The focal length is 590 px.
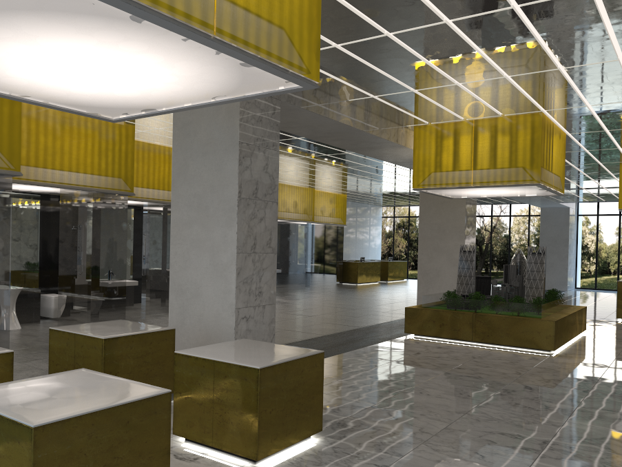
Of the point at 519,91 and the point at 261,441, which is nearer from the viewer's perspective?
the point at 261,441

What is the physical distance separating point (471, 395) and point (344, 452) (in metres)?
4.30

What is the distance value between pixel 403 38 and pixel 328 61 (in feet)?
5.13

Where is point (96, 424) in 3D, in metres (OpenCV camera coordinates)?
(-1.72, 1.56, 4.49)

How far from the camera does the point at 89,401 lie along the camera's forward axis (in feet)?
15.3

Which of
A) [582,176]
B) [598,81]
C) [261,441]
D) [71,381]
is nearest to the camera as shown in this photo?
[71,381]

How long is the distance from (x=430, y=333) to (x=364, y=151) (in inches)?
219

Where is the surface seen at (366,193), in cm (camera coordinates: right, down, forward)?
(334, -252, 3884)

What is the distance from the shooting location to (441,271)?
22977 mm

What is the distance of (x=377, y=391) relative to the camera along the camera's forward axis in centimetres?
1076

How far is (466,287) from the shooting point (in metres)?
19.1

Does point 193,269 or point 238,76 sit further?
point 193,269

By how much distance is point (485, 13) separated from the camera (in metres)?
9.27

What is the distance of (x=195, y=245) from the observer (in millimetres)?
10990

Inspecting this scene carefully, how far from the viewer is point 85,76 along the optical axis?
217 inches

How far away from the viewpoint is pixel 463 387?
11587 mm

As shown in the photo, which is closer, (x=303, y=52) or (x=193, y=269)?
(x=303, y=52)

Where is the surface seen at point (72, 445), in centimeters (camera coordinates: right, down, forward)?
(-184, 166, 427)

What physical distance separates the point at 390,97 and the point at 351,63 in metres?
2.88

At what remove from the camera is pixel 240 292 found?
10.6m

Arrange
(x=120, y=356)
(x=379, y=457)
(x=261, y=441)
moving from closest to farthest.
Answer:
(x=261, y=441)
(x=379, y=457)
(x=120, y=356)

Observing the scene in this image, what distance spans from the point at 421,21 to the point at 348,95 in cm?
441

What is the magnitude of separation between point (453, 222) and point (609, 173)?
9.72m
